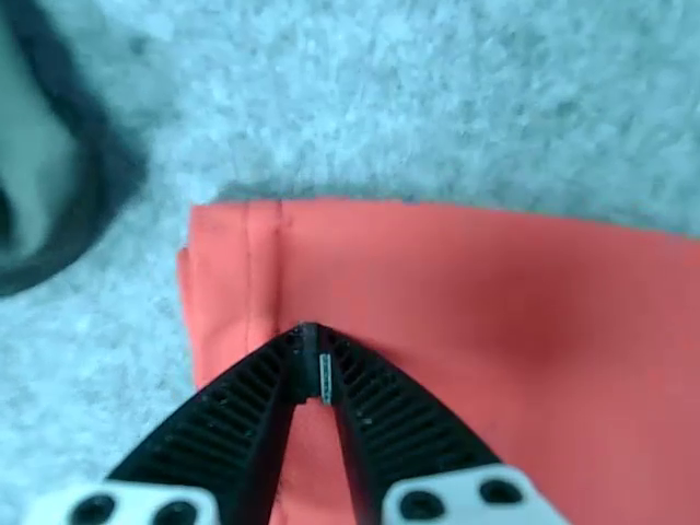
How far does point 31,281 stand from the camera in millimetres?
107

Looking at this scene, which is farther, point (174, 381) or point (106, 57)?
point (174, 381)

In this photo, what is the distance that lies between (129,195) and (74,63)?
0.03 meters

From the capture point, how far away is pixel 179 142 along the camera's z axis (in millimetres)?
104

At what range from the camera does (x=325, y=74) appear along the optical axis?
10.0 centimetres

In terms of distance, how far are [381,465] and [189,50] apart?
85mm

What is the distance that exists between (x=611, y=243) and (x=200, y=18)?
9.4 cm

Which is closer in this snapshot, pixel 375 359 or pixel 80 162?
pixel 80 162

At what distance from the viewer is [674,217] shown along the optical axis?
110mm

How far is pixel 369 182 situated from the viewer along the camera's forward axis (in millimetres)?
107

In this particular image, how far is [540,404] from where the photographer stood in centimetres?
11.9

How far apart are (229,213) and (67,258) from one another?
0.04m

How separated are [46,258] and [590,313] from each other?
0.11 m

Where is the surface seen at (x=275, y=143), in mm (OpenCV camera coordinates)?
(-13, -24, 104)

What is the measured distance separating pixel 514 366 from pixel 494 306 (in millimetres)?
16

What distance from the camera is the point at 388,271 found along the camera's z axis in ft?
0.36

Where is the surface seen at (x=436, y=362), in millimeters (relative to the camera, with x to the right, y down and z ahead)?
(23, 25, 117)

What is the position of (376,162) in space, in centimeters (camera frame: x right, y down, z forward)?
(0.9, -2.0, 10.6)

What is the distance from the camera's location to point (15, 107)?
0.09 m

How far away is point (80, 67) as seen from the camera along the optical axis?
9.9 cm
